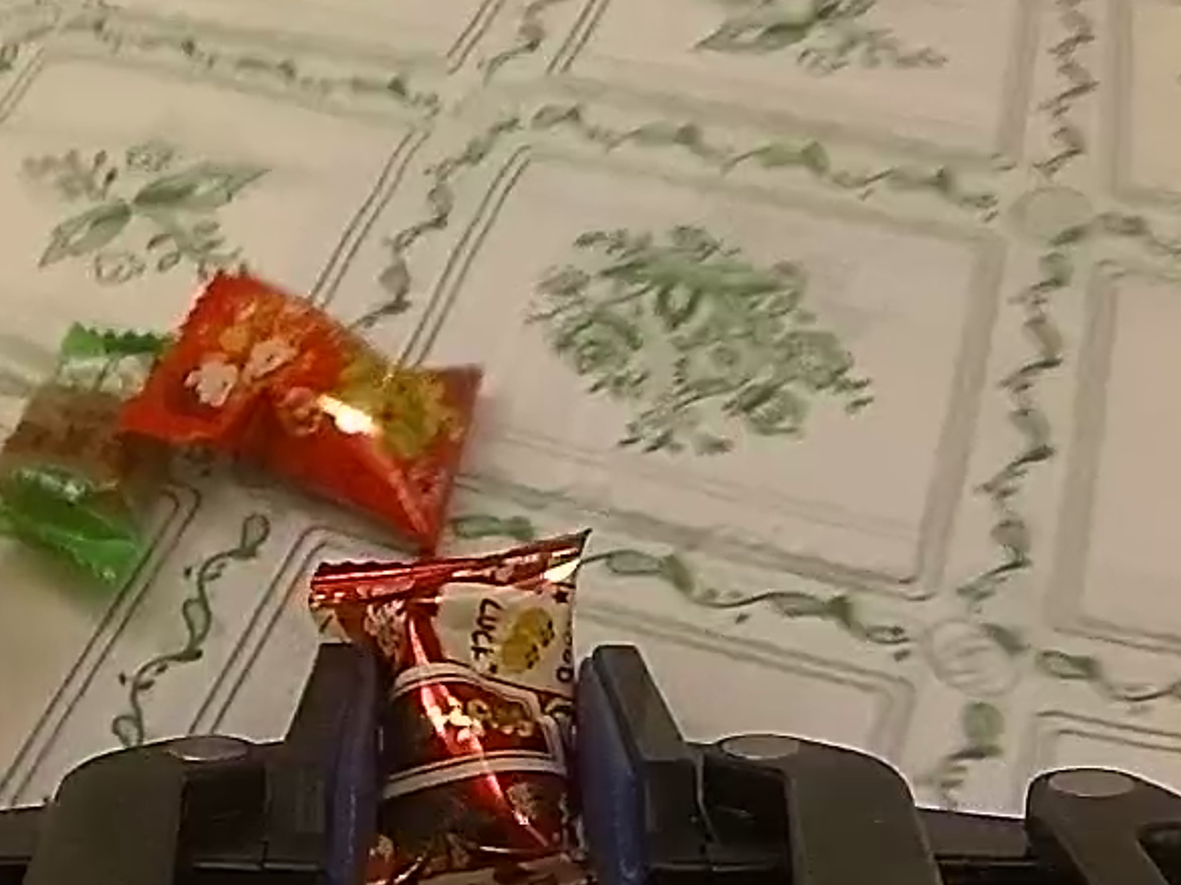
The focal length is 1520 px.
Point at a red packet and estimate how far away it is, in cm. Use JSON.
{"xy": [260, 377], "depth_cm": 20.4}
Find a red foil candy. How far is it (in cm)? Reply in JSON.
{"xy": [474, 843], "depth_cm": 12.9}
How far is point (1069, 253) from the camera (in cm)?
23.9
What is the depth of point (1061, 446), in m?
0.211
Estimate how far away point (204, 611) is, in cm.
20.0
